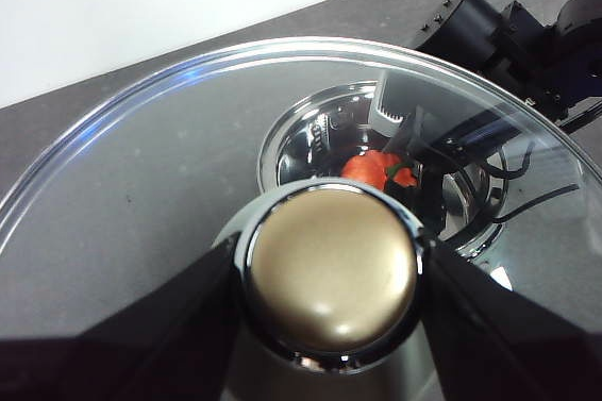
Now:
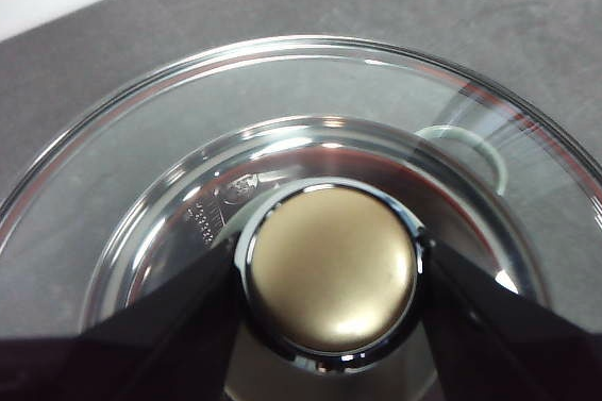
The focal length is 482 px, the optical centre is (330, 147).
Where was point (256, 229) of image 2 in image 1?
moved
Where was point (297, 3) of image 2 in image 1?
[390, 30]
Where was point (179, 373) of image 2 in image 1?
on the gripper
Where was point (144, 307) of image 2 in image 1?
on the gripper
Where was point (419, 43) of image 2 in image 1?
hidden
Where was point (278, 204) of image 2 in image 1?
moved
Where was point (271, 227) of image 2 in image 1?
moved
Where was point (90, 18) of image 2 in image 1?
[250, 34]
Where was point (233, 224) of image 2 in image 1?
moved
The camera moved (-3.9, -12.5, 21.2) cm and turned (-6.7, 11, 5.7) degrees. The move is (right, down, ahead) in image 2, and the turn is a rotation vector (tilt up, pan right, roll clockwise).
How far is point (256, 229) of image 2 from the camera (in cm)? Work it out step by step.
Same point in image 1: it moved, so can't triangulate
Depth ~ 11.3 cm
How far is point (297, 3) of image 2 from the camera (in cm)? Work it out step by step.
Same point in image 1: (390, 30)
Lens distortion: small
Without the rotation = (390, 30) rotated by (6.7, -11, -5.7) degrees = (282, -32)
Disparity in y = -32 - 3 = -35 px
Pixels from centre = -32 - 147 = -179 px
Depth = (focal length * move down - pixels from centre * move ahead) / disparity = (482 * (-12.5) - (-179) * 21.2) / (-35) = (-6025 - (-3794.8)) / (-35) = -2230.2 / (-35) = 63.7 cm
